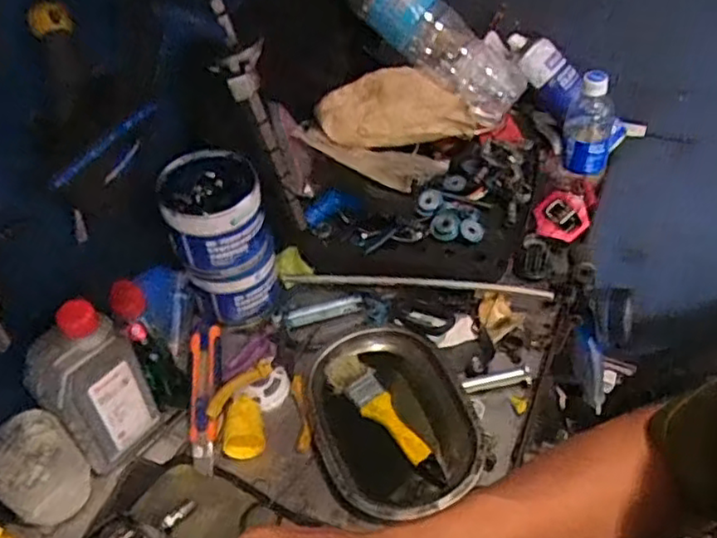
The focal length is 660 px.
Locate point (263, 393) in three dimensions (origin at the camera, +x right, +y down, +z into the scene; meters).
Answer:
(-0.101, 0.133, 0.702)

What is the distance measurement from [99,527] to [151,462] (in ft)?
0.246

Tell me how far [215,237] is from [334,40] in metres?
0.376

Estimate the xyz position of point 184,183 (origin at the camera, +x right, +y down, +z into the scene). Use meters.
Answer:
(-0.184, -0.091, 0.711)

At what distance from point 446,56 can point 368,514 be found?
23.95 inches

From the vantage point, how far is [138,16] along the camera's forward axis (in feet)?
1.917

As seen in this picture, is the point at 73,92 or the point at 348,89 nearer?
the point at 73,92

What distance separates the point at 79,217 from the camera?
23.60 inches

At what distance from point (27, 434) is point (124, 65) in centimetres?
34.1

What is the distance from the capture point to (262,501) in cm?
64.5

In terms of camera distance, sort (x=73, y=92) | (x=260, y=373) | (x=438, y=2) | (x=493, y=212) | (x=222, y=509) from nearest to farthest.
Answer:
1. (x=73, y=92)
2. (x=222, y=509)
3. (x=260, y=373)
4. (x=493, y=212)
5. (x=438, y=2)

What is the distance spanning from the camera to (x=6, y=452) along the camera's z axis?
612 mm

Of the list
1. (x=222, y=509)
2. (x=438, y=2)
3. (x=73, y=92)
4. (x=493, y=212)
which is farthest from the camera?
(x=438, y=2)

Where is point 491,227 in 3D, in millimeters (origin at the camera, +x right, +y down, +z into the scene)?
(161, -49, 786)

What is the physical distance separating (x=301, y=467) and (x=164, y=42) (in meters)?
0.427

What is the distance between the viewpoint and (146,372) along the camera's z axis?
25.67 inches

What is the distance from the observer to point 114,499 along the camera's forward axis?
0.617 metres

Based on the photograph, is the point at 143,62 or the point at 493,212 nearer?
the point at 143,62

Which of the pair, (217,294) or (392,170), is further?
(392,170)

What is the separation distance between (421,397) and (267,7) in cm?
54.5

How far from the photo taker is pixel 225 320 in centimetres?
75.2

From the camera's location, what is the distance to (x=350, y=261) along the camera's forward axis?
2.659 feet

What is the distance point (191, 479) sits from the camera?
0.641 metres
